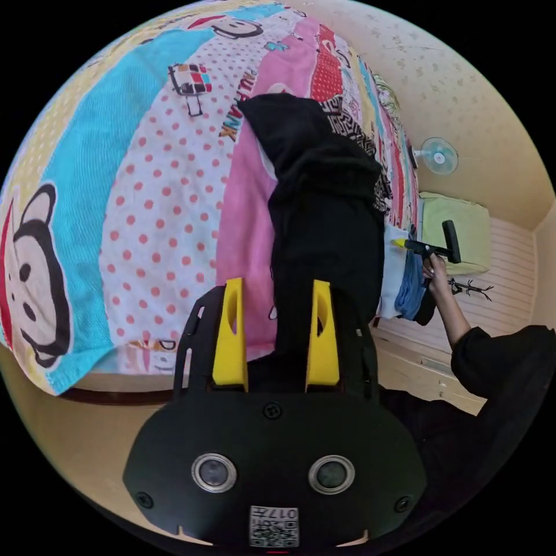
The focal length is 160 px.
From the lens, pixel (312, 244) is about 20 centimetres away.
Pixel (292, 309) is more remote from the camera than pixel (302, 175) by 4 centimetres.
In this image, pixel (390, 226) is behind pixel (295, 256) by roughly 21 centimetres.
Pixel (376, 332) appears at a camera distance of 216 centimetres.
